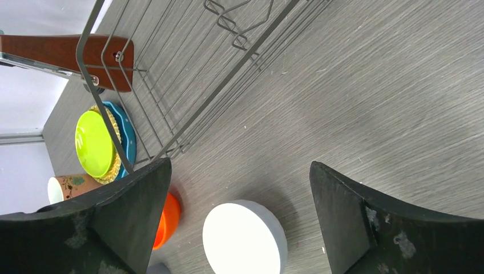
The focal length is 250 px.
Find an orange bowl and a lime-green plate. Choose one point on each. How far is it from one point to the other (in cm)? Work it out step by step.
Orange bowl: at (172, 210), depth ≈ 42.3 cm
Lime-green plate: at (95, 149), depth ≈ 57.3 cm
Offset in the image plane ≈ 24.5 cm
Depth offset = 57.3 − 42.3 = 15.0 cm
Total distance = √(offset in the image plane² + depth offset²) = √(24.5² + 15.0²) = 28.7 cm
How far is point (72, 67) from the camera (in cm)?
43.0
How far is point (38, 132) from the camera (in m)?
0.86
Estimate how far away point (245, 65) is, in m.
0.35
